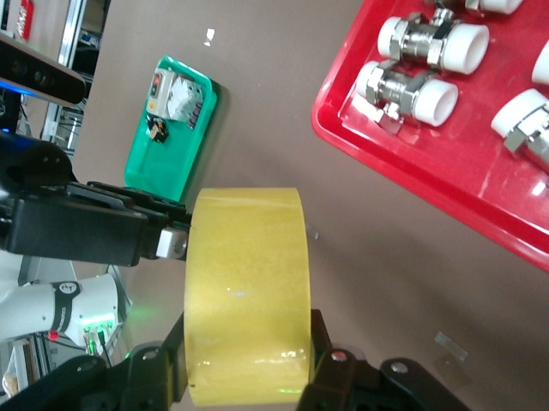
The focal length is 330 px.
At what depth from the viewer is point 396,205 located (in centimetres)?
37.9

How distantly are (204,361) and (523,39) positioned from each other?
1.240 ft

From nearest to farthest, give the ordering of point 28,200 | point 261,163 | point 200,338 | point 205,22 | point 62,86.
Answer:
point 200,338, point 28,200, point 62,86, point 261,163, point 205,22

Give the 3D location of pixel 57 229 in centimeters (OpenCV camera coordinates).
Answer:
(-12.2, 1.3, 18.3)

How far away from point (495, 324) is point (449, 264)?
0.065 metres

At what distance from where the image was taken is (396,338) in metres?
0.366

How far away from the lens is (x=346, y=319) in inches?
16.21

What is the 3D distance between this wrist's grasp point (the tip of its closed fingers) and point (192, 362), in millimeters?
46

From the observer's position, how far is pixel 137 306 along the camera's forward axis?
0.815m

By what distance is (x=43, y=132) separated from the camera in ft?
5.766

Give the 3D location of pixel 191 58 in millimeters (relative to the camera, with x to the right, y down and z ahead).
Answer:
(-186, -325, 723)

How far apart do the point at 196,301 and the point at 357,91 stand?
335 mm

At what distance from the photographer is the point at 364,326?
395 millimetres

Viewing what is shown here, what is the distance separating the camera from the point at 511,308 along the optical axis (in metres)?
0.296

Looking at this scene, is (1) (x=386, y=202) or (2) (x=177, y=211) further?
(1) (x=386, y=202)

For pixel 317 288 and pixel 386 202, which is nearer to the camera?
pixel 386 202

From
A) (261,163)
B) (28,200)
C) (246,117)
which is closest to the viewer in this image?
(28,200)

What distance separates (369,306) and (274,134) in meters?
0.292

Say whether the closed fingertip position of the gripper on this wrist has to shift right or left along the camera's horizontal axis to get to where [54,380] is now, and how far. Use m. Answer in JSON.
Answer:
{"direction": "left", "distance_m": 0.057}

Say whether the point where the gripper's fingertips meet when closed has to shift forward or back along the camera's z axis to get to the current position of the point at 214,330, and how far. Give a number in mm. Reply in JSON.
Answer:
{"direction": "back", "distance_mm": 41}

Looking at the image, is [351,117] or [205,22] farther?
[205,22]

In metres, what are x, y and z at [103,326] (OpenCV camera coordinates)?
(-0.448, 0.311, 0.852)

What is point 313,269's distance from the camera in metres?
0.454

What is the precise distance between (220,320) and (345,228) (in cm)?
32.0

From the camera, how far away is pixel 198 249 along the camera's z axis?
0.431 feet

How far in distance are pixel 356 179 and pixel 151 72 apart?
69.3 centimetres

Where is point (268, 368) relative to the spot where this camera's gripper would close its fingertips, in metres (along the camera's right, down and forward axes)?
(0.008, 0.000, -0.041)
